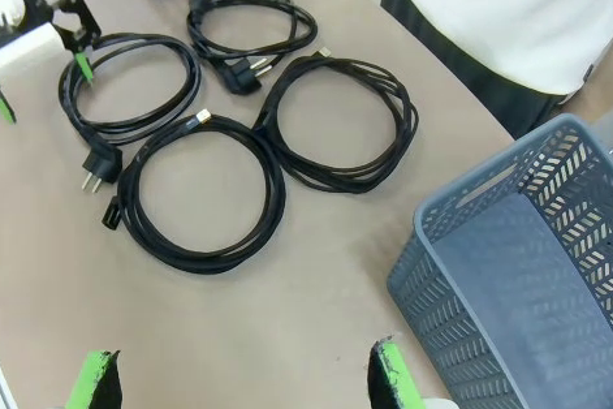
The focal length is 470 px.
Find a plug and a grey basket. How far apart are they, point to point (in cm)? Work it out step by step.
Plug: at (103, 162), depth ≈ 44.3 cm
Grey basket: at (522, 275), depth ≈ 41.2 cm
Difference across the image ≈ 43.0 cm
Depth difference = 44.3 - 41.2 = 3.1 cm
Distance = √(difference across the image² + depth difference²) = √(43.0² + 3.1²) = 43.1 cm
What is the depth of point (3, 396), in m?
0.512
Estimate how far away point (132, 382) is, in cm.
39.2
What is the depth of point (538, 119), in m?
0.568
